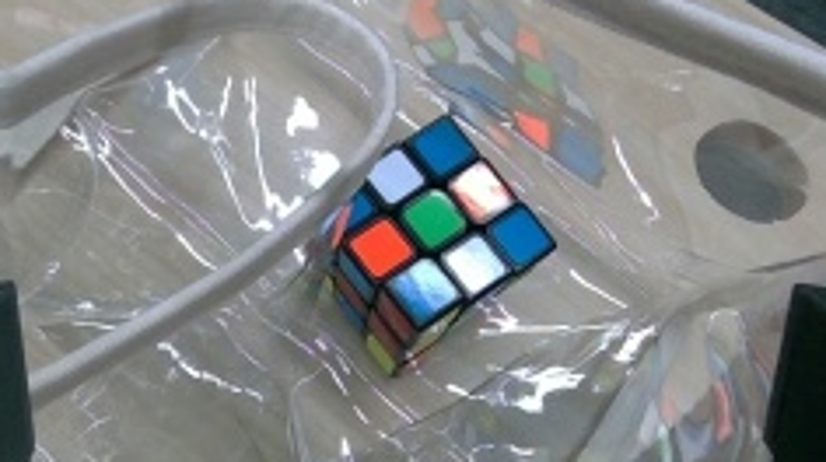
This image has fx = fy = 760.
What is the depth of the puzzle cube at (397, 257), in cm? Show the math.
Actual size ≈ 6.6 cm
Edges: (342, 301), (499, 178)
Apparent size = sqrt((499 - 342)^2 + (301 - 178)^2) = 199 px
Distance = focal length * actual size / apparent size = 760 * 6.6 / 199 = 25.2 cm
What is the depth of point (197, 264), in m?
0.28
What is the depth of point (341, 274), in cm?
25.4
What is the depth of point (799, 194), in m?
0.32
